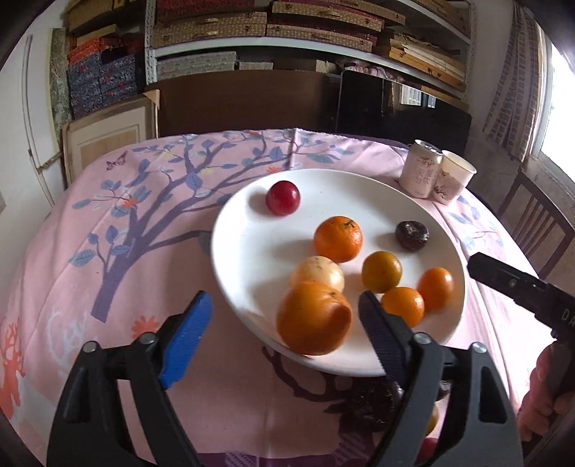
Q: If the yellow round fruit at 382,269 were picked up and set down at the red fruit at 282,198, which way would it have moved across the image: left or right?
A: Left.
Q: Taking the dark fruit at 412,234 as the fixed target, in which direction, right or left, must the white plate at 256,247 travel within the frame?
A: Right.
Q: Which way does the red fruit at 282,198 have to go in the picture to reach the yellow round fruit at 382,269? Up or down?
A: Down.
Q: Is the red fruit at 282,198 too wide for the jaws at an opening of 1 cm? Yes or no?
A: Yes.
